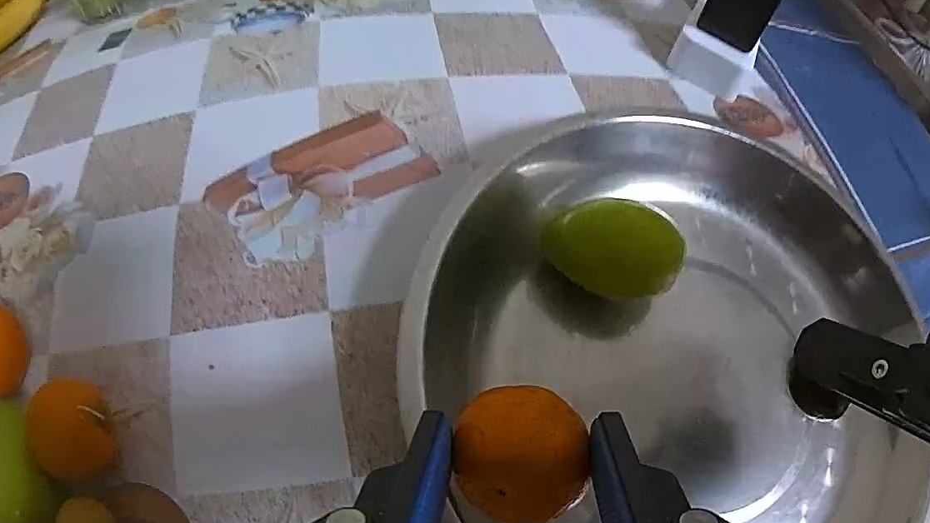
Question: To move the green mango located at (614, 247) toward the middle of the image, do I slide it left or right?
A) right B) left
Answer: B) left

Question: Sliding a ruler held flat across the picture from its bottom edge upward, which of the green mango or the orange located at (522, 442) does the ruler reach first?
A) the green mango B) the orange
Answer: B) the orange

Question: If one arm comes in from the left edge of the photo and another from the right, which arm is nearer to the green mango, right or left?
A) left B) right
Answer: B) right

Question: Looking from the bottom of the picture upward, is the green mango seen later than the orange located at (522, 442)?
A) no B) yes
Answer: B) yes

